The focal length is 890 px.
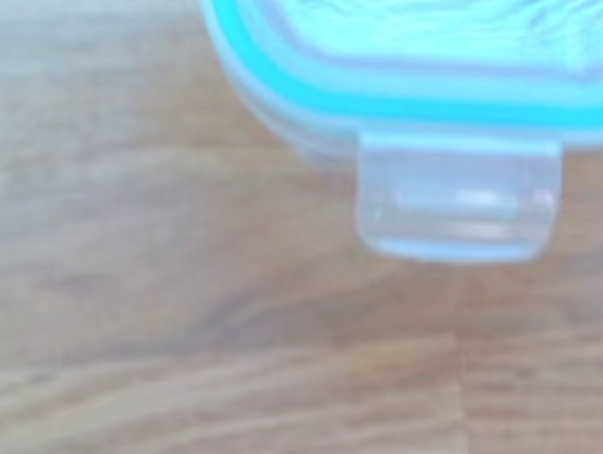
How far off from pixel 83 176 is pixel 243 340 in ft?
0.228

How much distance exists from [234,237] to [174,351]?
3.9 centimetres

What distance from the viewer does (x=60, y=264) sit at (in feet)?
0.878

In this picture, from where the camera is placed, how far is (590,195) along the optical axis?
28.7 centimetres

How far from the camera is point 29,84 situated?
0.915ft

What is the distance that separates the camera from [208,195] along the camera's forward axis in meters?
0.276

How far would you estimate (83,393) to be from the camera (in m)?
0.259

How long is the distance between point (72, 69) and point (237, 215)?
0.067m

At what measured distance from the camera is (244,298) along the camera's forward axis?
26.9cm

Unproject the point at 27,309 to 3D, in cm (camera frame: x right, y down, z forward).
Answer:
(-7.9, 2.4, 26.4)

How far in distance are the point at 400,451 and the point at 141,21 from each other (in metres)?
0.154

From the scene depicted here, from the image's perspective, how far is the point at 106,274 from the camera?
26.8 cm

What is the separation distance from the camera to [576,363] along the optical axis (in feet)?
0.895

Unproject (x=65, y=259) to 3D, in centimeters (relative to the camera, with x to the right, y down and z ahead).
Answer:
(-7.0, 1.0, 26.8)

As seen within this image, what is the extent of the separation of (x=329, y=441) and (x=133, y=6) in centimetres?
14.7

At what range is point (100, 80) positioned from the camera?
0.922 ft

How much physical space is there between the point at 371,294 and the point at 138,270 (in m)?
0.071

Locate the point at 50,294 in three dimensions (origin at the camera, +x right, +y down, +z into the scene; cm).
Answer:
(-7.3, 2.0, 26.5)
